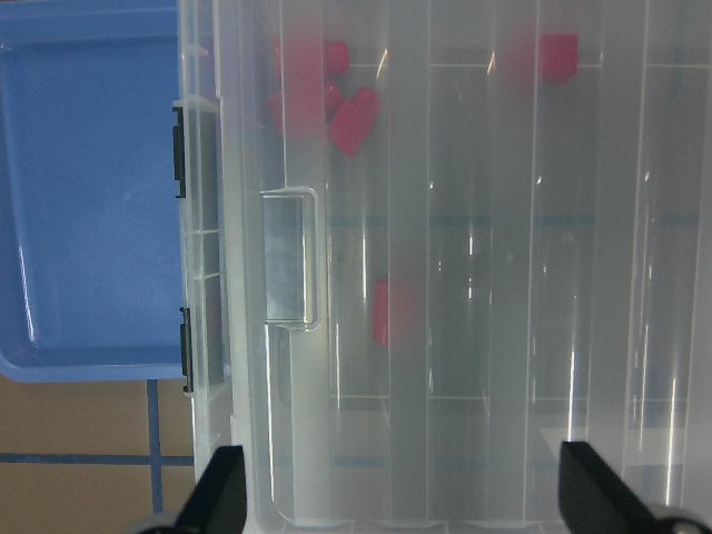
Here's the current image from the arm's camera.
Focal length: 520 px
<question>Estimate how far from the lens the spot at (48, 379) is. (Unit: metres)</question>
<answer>It's roughly 0.464 metres from the lens.</answer>
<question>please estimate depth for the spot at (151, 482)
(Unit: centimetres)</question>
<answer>50.3 centimetres.</answer>
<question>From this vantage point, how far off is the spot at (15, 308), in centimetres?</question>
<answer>The camera is 47.2 centimetres from the spot at (15, 308).</answer>
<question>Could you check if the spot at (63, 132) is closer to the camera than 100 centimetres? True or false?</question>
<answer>true</answer>
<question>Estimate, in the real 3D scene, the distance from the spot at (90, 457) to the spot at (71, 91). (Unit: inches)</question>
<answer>Straight line: 13.6 inches.</answer>
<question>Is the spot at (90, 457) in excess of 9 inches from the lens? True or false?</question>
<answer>true</answer>
